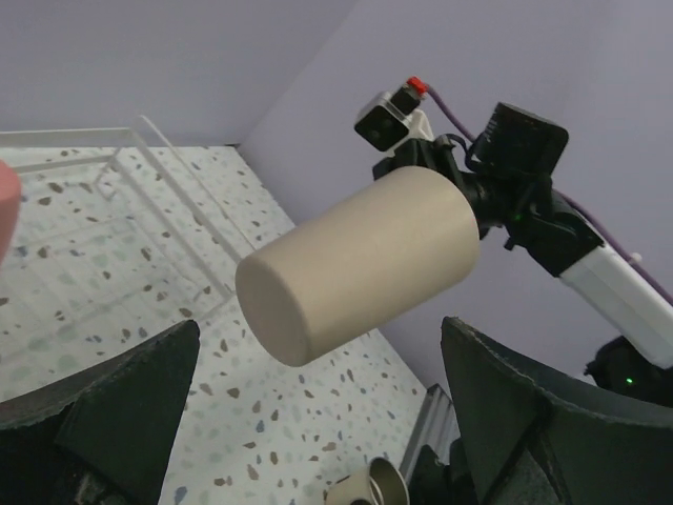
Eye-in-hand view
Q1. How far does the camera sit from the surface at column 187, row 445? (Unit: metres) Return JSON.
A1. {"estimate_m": 0.454}

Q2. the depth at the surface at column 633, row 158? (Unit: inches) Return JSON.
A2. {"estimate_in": 27.2}

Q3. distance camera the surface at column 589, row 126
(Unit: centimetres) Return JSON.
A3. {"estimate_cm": 70.7}

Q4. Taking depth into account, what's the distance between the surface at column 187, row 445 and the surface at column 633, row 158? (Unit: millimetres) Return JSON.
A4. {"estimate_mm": 804}

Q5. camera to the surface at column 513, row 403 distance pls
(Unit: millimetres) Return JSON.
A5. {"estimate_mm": 88}

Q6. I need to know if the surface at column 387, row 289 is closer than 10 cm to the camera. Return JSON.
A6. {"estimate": false}

